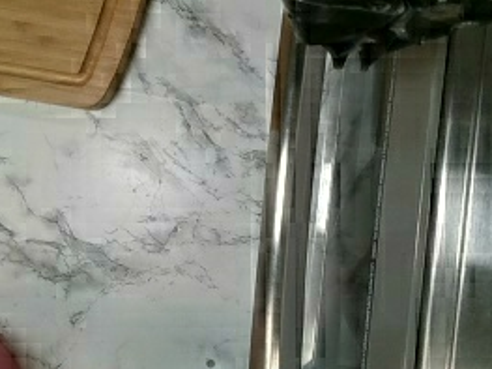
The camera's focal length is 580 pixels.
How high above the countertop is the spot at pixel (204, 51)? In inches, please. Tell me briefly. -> Its height is 0 inches.
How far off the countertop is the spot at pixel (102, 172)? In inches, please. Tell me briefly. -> It's 0 inches up.
